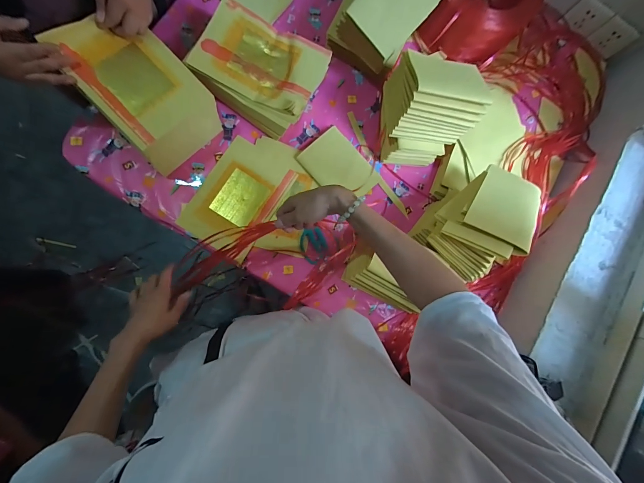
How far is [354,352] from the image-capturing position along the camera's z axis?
34.1 cm

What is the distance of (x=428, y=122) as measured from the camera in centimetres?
59.2

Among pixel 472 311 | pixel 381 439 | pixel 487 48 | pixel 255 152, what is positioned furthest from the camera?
pixel 487 48

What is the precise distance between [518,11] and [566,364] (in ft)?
2.510

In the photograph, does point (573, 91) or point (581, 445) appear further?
point (573, 91)

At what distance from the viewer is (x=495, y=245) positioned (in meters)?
0.505

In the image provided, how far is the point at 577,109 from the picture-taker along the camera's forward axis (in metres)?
0.779

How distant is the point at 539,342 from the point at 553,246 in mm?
228

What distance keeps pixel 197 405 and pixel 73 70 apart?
22.57 inches

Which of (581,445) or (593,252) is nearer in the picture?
(581,445)

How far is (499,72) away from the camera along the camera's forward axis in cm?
76.0

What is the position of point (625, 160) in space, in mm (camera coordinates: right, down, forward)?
(668, -179, 652)

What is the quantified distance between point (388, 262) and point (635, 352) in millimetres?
496

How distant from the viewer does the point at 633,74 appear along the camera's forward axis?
75.9cm

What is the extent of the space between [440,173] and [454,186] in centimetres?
4.8

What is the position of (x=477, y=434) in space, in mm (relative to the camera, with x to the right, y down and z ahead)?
(118, 147, 225)

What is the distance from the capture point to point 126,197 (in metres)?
0.601

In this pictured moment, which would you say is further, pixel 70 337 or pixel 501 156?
pixel 70 337

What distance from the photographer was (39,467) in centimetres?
31.3

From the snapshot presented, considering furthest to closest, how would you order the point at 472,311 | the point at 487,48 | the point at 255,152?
the point at 487,48 → the point at 255,152 → the point at 472,311

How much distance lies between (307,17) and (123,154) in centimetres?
51.8

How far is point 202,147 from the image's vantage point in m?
0.632

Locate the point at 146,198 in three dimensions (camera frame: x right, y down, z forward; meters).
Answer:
(-0.362, -0.088, 0.609)
